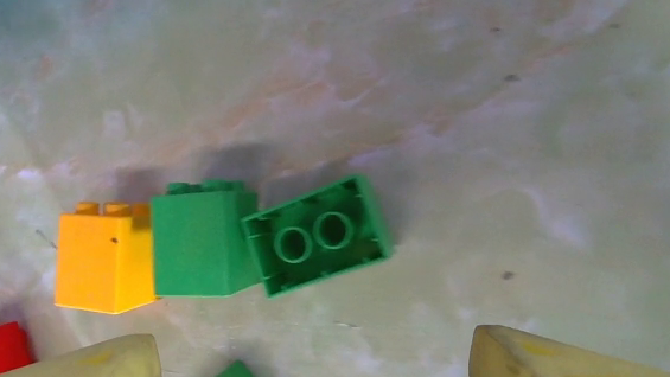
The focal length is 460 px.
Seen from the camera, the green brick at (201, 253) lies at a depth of 17.0 centimeters.
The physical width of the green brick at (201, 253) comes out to 3.5 centimeters.
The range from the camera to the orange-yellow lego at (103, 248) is 18.4 centimeters.
